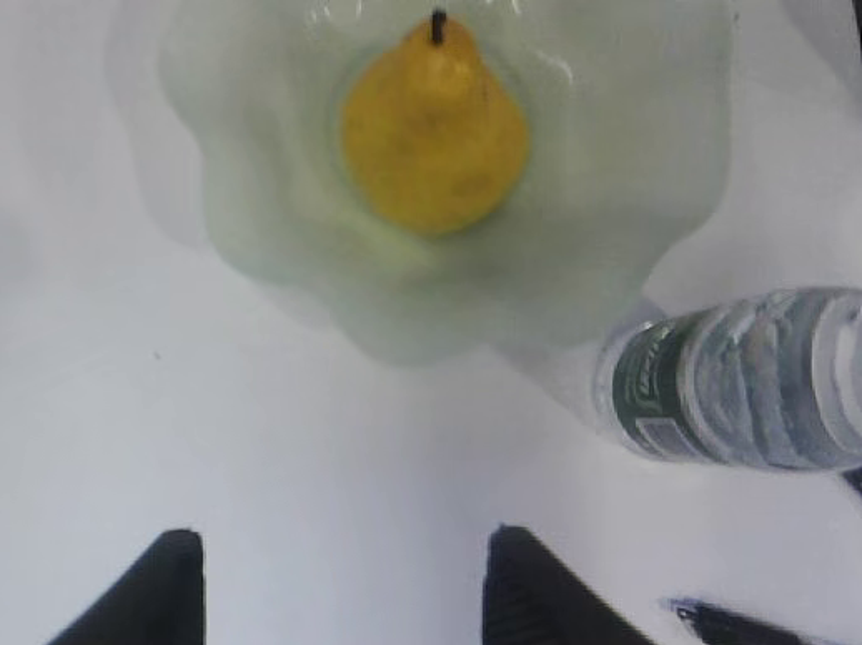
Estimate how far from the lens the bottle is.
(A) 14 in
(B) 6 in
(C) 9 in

(C) 9 in

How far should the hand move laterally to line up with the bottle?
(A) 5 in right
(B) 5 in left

(A) 5 in right

